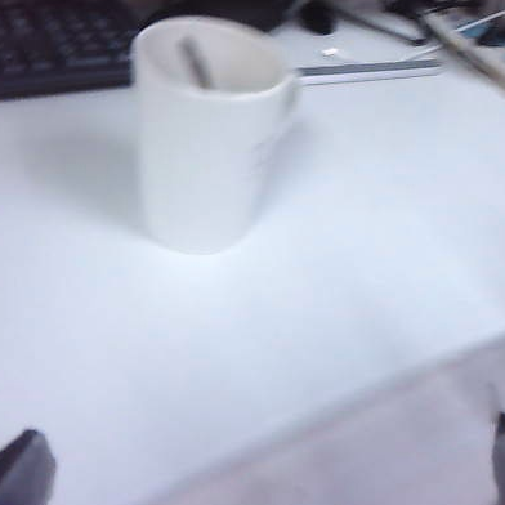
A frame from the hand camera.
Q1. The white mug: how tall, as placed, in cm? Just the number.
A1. 12.0

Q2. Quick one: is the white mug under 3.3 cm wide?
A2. No.

